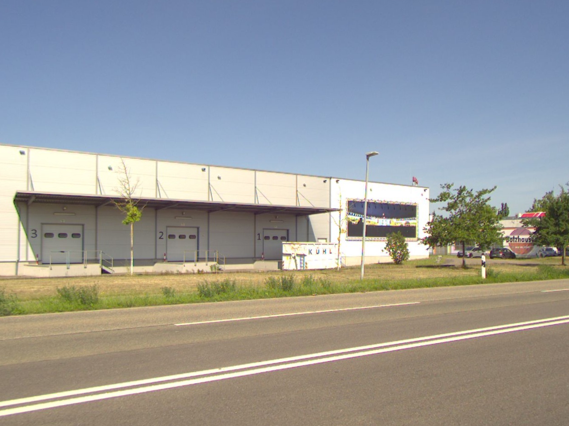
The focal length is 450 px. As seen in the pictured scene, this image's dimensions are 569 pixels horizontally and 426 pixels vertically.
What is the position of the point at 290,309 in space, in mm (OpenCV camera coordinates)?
(112, 1998, 9626)

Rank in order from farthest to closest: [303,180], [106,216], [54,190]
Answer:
1. [303,180]
2. [106,216]
3. [54,190]

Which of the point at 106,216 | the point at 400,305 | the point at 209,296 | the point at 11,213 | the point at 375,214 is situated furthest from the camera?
the point at 375,214

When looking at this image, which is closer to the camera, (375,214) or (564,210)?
(564,210)

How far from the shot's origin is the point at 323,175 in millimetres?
49064

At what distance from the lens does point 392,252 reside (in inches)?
1885

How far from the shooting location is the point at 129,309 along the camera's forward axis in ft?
31.5

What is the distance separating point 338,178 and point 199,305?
135ft

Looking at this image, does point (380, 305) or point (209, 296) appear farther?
point (209, 296)

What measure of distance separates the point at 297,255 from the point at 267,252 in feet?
20.7

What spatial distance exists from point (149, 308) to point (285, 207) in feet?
108

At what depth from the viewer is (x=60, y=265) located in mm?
30657

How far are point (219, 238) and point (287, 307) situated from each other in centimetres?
3234

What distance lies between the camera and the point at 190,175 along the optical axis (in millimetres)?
40030

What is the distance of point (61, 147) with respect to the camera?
33824 millimetres

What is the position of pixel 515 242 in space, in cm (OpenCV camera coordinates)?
(3804, 485, 7747)

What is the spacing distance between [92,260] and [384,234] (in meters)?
29.9

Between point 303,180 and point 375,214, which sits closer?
point 303,180

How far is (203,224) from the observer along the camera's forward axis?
4058 centimetres

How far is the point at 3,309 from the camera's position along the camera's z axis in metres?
8.93

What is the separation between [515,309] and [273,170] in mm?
36752

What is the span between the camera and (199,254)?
131 ft

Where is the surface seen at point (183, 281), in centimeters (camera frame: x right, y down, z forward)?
(-368, 241, 1602)
